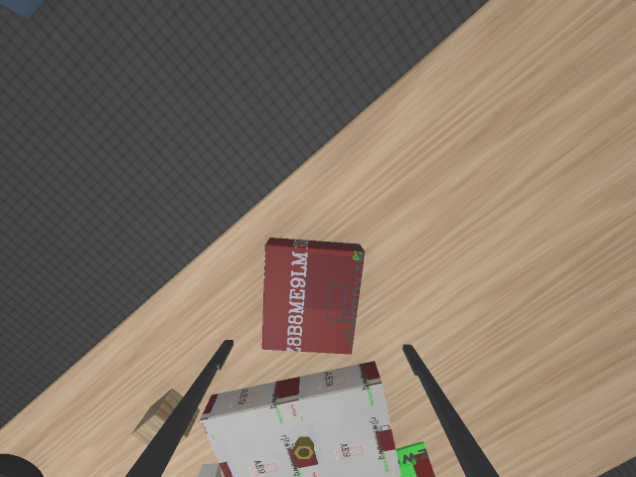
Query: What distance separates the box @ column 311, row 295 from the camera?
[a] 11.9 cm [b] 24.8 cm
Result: b
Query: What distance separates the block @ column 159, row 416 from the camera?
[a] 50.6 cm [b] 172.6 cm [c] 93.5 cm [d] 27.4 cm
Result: d
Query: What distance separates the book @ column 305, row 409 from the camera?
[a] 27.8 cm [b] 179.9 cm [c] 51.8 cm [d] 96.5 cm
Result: a
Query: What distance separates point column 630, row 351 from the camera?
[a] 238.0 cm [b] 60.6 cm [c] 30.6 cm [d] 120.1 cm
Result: c
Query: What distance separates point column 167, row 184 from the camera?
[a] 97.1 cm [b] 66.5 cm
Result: a
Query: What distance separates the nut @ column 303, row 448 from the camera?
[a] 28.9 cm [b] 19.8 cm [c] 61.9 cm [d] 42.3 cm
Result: a
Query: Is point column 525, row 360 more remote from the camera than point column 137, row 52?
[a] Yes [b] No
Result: b
